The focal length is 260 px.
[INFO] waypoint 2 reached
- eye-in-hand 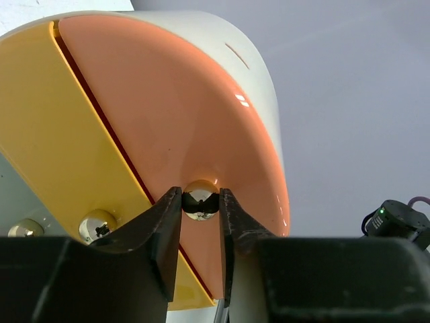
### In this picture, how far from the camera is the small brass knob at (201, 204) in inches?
5.6 inches

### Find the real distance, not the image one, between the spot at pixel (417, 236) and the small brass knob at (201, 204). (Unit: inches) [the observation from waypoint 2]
14.6 inches

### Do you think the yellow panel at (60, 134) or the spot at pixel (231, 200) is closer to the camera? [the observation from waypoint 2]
the spot at pixel (231, 200)

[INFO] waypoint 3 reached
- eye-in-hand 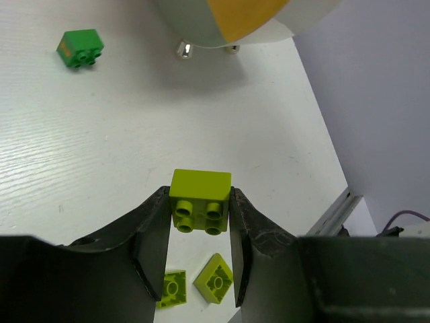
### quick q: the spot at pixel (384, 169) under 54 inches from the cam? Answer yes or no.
yes

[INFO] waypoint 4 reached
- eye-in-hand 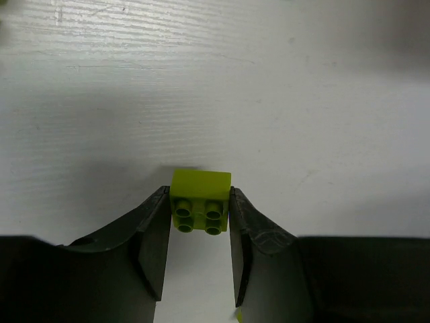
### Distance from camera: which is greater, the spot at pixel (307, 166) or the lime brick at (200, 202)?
the spot at pixel (307, 166)

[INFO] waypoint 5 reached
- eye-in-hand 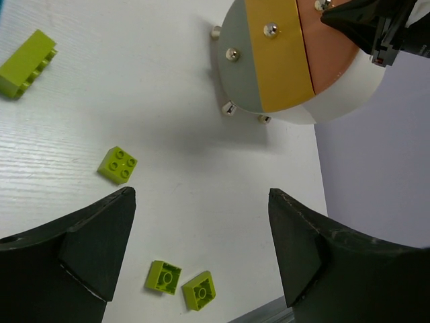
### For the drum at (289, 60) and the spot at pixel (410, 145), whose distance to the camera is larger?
the spot at pixel (410, 145)

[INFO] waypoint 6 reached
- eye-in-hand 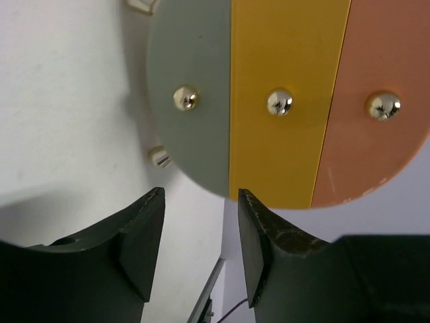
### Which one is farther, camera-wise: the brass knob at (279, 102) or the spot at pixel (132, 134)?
the spot at pixel (132, 134)

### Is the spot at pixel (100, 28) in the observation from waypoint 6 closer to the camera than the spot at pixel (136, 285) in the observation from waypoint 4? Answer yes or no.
no

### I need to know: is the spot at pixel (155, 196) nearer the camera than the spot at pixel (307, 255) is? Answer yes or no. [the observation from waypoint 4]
no

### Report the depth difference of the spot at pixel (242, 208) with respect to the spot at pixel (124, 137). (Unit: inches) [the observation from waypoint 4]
-1.7 inches

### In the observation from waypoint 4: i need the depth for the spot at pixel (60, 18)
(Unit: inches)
4.8 inches

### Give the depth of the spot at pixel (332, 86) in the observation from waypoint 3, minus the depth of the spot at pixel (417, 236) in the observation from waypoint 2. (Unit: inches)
13.8 inches

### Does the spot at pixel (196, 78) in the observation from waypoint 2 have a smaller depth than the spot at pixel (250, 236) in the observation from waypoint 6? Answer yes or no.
no

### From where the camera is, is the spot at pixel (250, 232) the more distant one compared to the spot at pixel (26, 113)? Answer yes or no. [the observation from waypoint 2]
no

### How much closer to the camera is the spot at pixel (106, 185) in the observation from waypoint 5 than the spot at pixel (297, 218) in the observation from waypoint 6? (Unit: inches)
18.1 inches

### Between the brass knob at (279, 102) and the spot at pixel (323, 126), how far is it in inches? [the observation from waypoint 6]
1.6 inches

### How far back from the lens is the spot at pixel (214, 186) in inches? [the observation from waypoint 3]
5.5 inches

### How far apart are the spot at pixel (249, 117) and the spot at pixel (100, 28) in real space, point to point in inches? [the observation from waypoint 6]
5.3 inches

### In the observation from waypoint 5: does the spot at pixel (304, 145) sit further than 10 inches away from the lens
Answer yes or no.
yes

